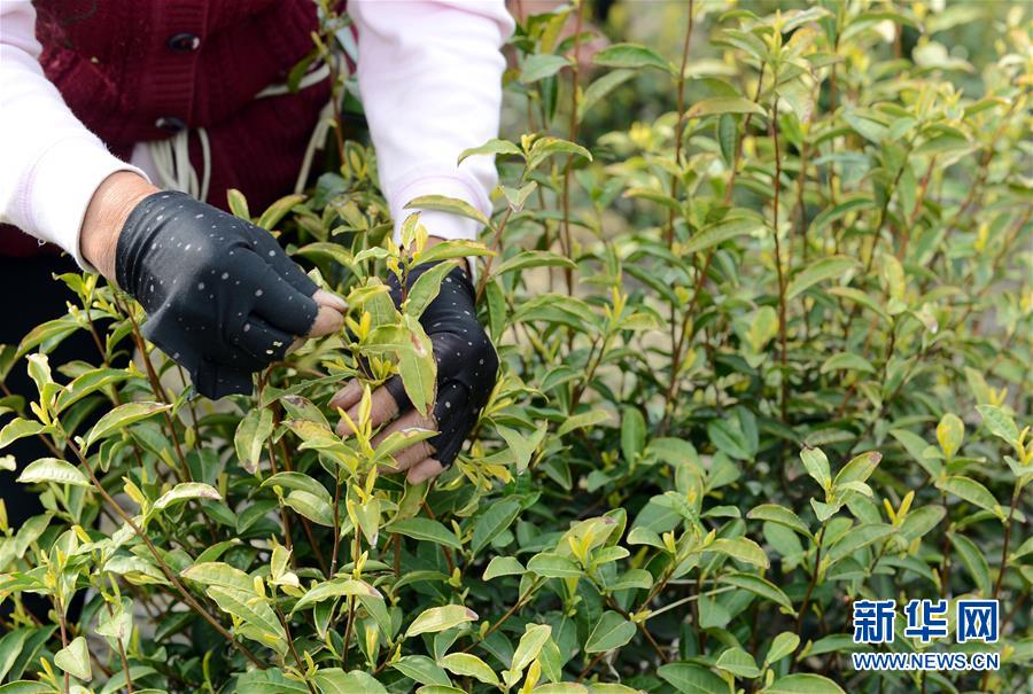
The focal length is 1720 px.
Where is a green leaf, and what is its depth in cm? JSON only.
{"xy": [418, 367], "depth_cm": 102.3}
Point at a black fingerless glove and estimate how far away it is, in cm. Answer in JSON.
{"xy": [211, 289], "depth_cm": 104.2}
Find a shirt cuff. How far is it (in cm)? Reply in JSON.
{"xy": [69, 190], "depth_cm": 110.8}
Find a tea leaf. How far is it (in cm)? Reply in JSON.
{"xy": [122, 419], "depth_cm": 106.4}
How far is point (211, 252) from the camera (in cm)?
104.1
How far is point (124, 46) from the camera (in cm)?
126.6
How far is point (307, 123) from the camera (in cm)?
144.6
